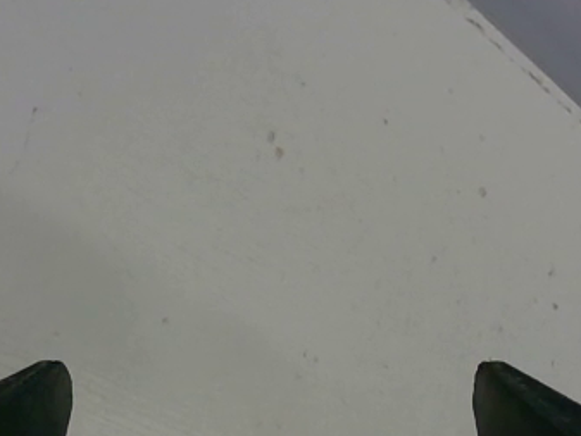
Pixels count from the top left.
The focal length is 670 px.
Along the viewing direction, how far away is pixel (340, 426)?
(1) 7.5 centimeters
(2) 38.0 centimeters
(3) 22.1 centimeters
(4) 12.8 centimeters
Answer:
2
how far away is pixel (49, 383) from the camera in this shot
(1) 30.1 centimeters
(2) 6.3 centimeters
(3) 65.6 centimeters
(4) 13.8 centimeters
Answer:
4
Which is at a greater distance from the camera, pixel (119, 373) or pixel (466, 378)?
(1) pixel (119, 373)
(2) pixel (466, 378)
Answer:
2
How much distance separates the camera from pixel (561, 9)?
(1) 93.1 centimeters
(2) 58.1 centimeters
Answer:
2
